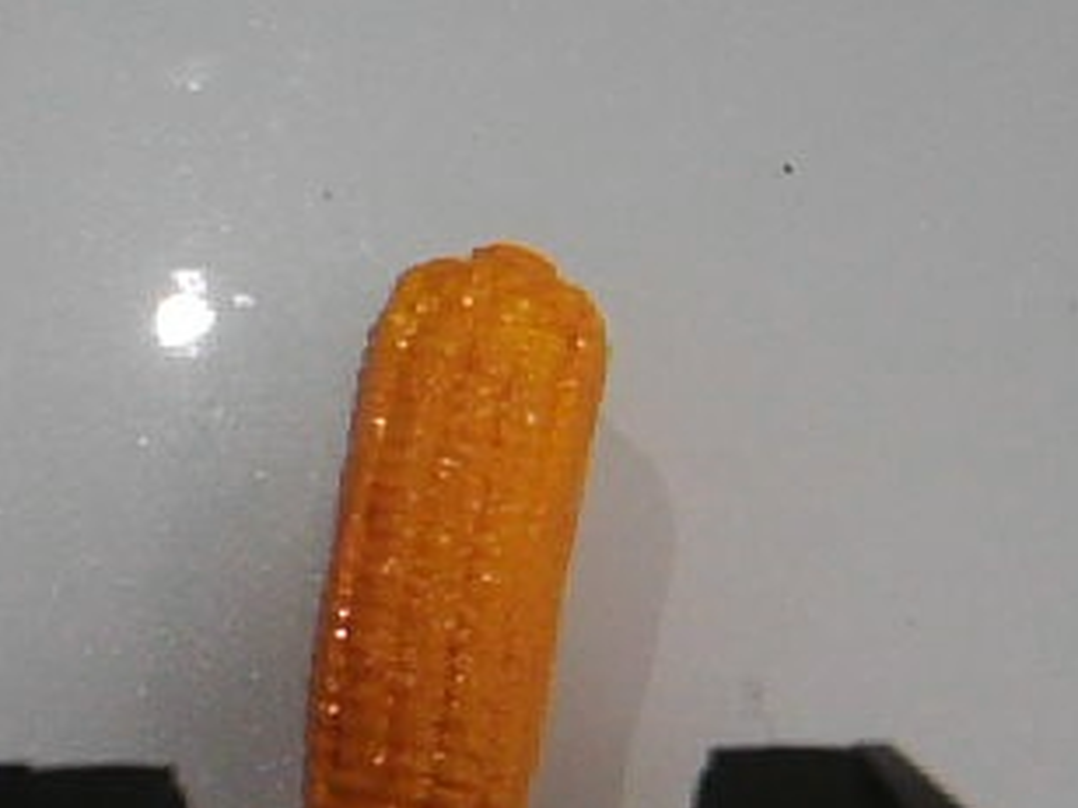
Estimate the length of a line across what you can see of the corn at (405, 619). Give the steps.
True size: about 4.0 cm
Edge pixels: (324, 605), (555, 645)
Apparent size = sqrt((555 - 324)^2 + (645 - 605)^2) = 234 px
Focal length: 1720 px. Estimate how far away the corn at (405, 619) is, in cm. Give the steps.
Distance from the camera = focal length * true size / apparent size = 1720 * 4.0 / 234 = 29.4 cm
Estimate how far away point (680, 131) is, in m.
0.379
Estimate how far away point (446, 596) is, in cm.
28.5
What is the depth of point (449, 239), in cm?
37.3
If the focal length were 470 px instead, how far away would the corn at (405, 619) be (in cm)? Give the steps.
Distance from the camera = focal length * true size / apparent size = 470 * 4.0 / 234 = 8.0 cm
